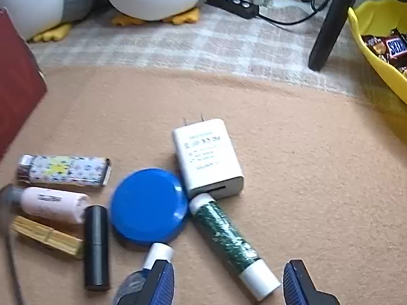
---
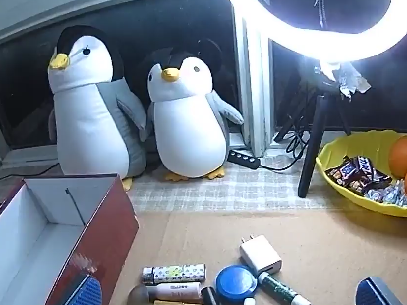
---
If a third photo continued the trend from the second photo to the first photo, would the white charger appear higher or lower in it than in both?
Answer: Higher.
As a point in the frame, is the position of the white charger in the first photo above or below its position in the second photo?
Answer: Above.
